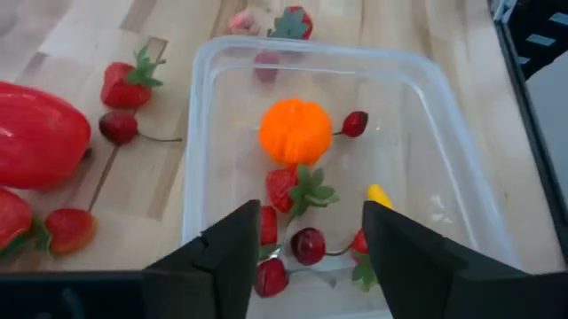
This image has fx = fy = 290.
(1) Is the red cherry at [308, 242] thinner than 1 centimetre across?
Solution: no
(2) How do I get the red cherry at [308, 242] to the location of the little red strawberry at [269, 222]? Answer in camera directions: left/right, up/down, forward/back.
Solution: left by 2.4 centimetres / up by 1.4 centimetres / back by 0.9 centimetres
